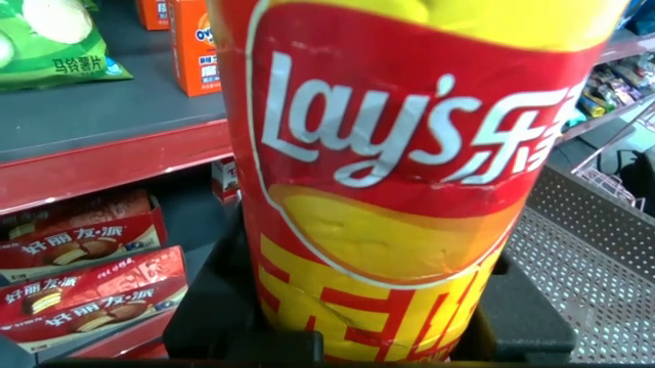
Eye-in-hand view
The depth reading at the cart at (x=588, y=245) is 52 cm.
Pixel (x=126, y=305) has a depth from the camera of 55 cm.
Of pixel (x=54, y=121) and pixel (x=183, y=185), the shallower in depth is pixel (x=54, y=121).
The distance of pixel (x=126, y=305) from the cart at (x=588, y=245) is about 75 cm.
